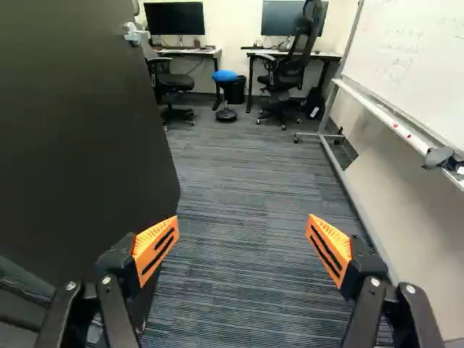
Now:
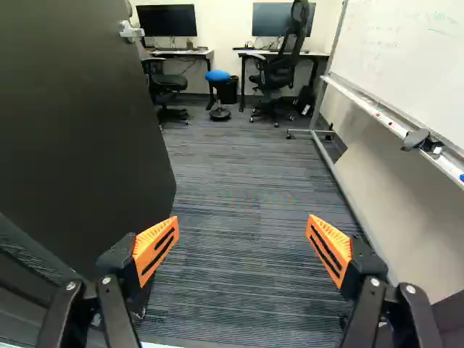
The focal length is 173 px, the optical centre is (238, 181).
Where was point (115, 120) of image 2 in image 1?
[118, 131]
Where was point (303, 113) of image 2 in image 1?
[311, 115]
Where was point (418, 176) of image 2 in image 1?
[437, 193]
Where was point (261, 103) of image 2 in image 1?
[268, 104]
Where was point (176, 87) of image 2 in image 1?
[182, 87]
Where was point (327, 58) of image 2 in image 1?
[338, 59]
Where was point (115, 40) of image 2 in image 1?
[119, 43]
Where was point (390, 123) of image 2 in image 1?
[409, 136]
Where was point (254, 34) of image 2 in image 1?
[263, 33]
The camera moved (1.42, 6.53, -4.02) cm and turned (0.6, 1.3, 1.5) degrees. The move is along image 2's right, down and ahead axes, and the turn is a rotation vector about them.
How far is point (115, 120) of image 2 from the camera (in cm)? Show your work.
Match in image 1: (118, 131)
Lens distortion: small
With the camera's turn undone = (118, 131) rotated by (-0.6, -1.3, -1.5) degrees = (111, 135)
Shift in y = 135 - 120 = 15 px
Pixels from centre = 135 - 181 = -46 px
Depth = (focal length * move down - pixels from centre * move ahead) / shift = (173 * 6.53 - (-46) * (-4.02)) / 15 = (1129.69 - 184.92) / 15 = 944.77 / 15 = 63.0 cm
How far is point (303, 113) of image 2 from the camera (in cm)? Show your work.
Match in image 1: (311, 115)
Lens distortion: small
With the camera's turn undone = (311, 115) rotated by (-0.6, -1.3, -1.5) degrees = (304, 116)
Shift in y = 116 - 113 = 3 px, too small to triangulate
Depth ≈ 263.2 cm
